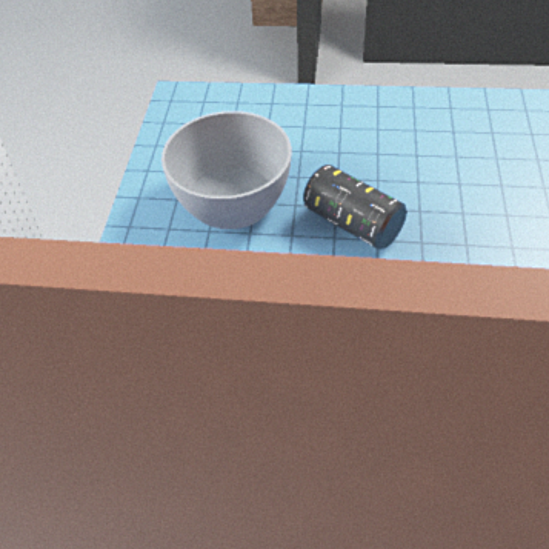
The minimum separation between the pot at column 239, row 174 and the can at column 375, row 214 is 26 mm.
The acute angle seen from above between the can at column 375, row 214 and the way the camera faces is 47°.
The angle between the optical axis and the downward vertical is 38°.
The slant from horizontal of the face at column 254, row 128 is 82°.
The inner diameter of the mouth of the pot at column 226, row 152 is 163 mm.
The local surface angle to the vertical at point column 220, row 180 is 90°.
